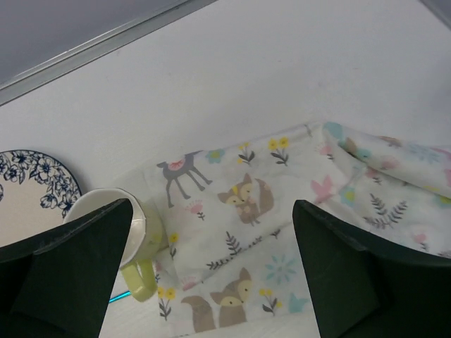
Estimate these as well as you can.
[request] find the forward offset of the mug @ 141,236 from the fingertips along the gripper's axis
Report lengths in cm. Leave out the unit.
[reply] 4
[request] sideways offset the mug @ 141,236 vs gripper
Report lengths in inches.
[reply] 3 to the left
